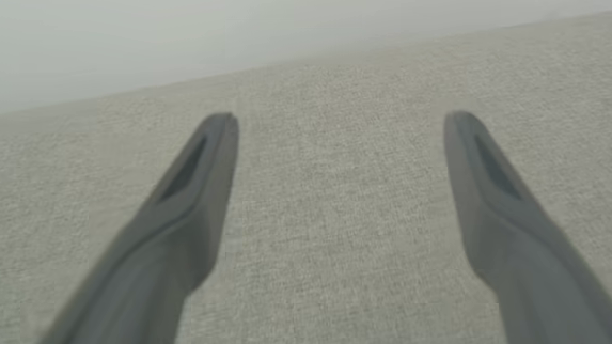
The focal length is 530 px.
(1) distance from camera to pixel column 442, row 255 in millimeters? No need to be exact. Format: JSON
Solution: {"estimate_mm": 220}
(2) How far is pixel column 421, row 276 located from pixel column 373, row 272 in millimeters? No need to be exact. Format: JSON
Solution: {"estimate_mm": 19}
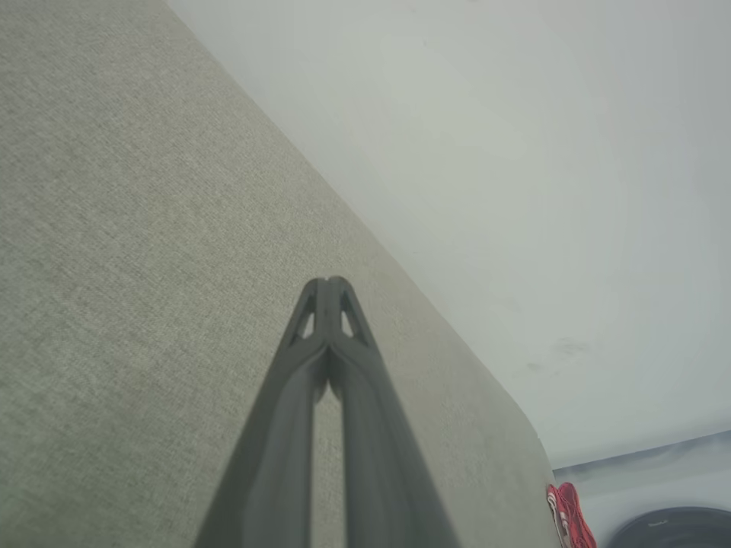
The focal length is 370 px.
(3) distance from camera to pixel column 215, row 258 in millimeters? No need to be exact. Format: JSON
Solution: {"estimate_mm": 223}
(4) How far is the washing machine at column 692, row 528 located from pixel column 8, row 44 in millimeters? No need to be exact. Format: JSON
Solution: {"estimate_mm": 1521}
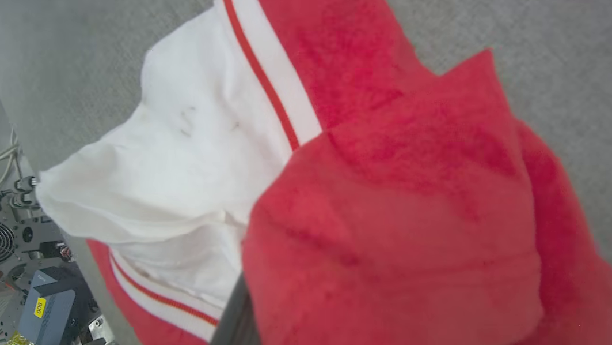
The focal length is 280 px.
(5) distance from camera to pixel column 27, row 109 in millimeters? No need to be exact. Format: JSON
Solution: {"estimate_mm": 165}
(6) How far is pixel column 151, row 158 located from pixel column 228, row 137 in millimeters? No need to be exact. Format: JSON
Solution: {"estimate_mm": 40}
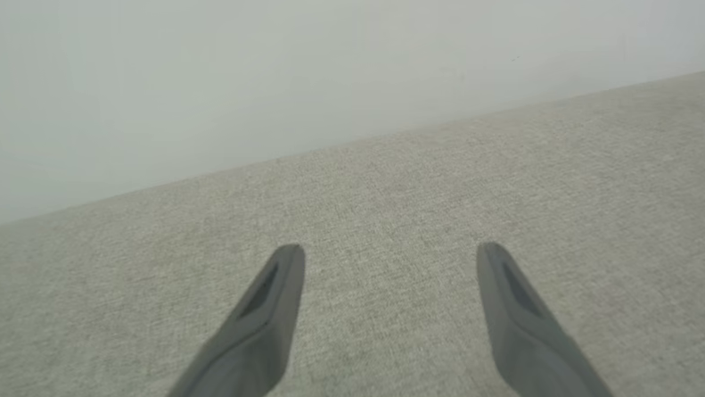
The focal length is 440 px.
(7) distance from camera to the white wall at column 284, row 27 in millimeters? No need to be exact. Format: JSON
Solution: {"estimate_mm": 448}
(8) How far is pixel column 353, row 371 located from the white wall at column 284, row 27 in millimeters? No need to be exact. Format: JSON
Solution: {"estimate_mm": 386}
